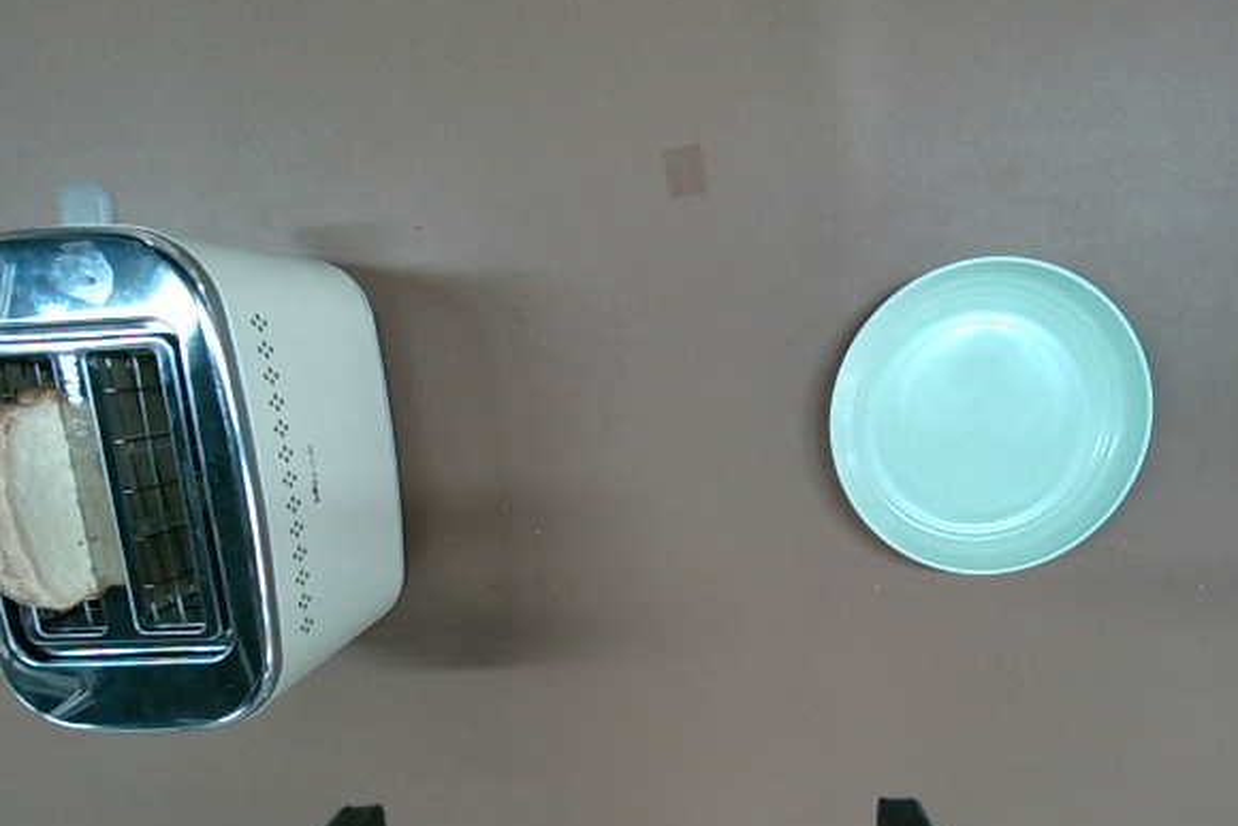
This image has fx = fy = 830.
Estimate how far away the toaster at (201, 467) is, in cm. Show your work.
Real size ≈ 24.0 cm
Edge pixels: (201, 244), (201, 726)
Size in pixels = 726 − 244 = 482 px
Distance from the camera = focal length × real size / size in pixels = 830 × 24.0 / 482 = 41.3 cm
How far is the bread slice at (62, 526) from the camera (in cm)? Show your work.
Real size ≈ 9.8 cm
Edge pixels: (62, 400), (62, 609)
Size in pixels = 609 − 400 = 209 px
Distance from the camera = focal length × real size / size in pixels = 830 × 9.8 / 209 = 38.9 cm
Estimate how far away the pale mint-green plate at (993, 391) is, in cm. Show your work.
Real size ≈ 19.9 cm
Edge pixels: (831, 415), (1151, 415)
Size in pixels = 1151 − 831 = 320 px
Distance from the camera = focal length × real size / size in pixels = 830 × 19.9 / 320 = 51.6 cm
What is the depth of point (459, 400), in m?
0.559
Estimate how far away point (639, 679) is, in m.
0.591
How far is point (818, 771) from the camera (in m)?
0.597
